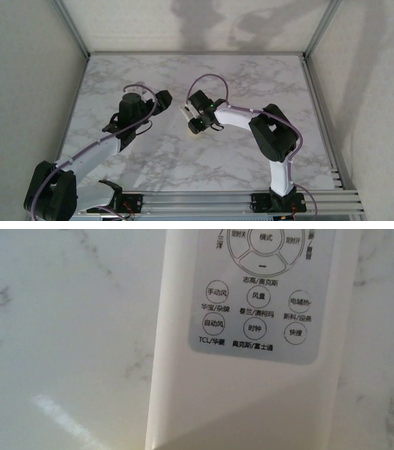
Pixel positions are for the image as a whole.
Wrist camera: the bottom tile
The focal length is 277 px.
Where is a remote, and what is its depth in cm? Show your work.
Location: (253, 363)
Edge pixels: (154, 359), (338, 377)
Span in the image = sqrt((338 - 154)^2 + (377 - 359)^2) = 185 px
Physical span ≈ 5.4 cm
Depth = focal length * physical span / span in the image = 277 * 5.4 / 185 = 8.1 cm
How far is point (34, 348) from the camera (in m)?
0.098
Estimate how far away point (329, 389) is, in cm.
7.9
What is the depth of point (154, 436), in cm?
7.9
